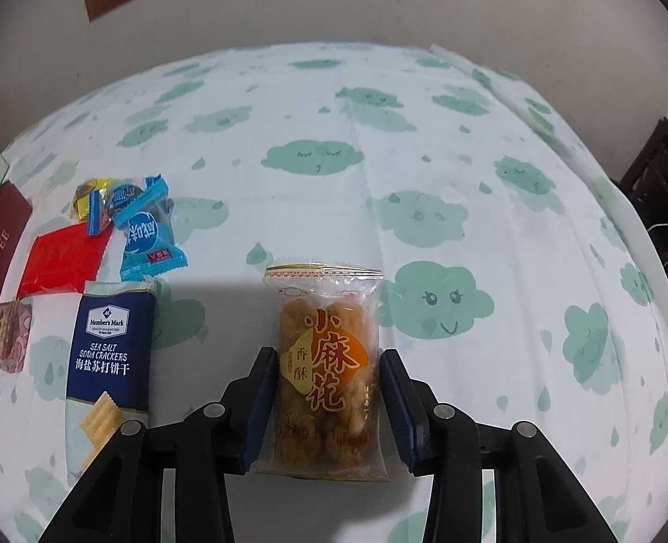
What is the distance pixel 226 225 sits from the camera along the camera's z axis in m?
0.164

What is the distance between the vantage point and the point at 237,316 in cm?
13.6

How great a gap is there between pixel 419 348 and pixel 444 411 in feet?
0.185

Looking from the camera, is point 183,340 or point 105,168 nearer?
point 183,340

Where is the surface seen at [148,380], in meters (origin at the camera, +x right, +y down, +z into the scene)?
(-0.088, 0.051, 0.110)

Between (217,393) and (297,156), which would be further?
(297,156)

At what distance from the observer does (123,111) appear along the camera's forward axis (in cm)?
26.5

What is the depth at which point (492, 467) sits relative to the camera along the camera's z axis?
0.199ft

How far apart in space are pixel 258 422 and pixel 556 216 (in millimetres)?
251

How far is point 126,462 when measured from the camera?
0.047m

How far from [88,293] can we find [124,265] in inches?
1.12

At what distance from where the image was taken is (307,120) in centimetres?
22.5

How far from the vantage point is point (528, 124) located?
0.265m

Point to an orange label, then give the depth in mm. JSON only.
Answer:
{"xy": [326, 376], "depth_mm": 102}

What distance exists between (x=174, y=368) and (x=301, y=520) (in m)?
0.093

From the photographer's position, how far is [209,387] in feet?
0.385

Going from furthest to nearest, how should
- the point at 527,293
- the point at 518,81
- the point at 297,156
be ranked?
the point at 518,81 → the point at 297,156 → the point at 527,293

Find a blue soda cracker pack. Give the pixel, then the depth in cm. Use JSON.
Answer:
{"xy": [108, 353], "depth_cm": 10.4}

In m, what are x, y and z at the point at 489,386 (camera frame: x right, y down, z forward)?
(0.078, 0.056, 0.121)
